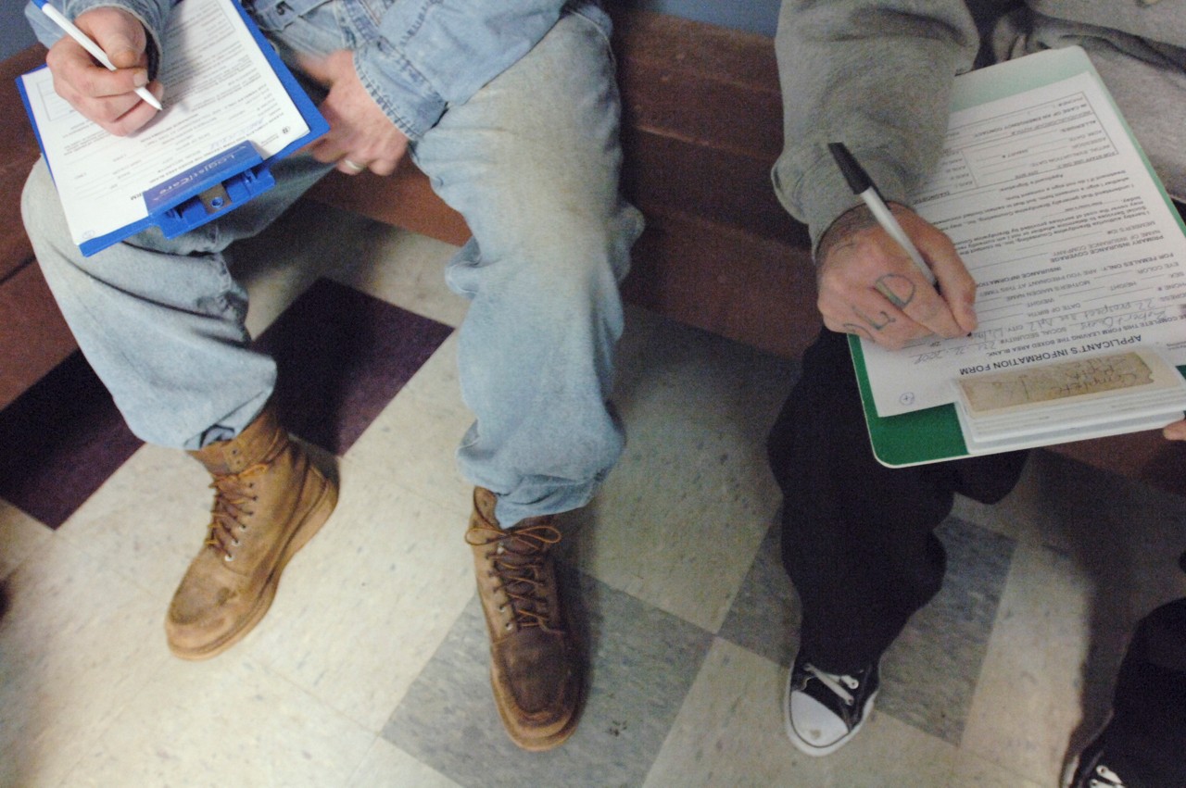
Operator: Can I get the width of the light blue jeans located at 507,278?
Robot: 52.9 cm
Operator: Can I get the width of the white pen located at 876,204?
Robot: 1.2 cm
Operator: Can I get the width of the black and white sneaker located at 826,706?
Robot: 11.0 cm
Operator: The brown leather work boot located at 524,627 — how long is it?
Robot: 27.5 cm
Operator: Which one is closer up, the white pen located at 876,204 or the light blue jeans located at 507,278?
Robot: the white pen
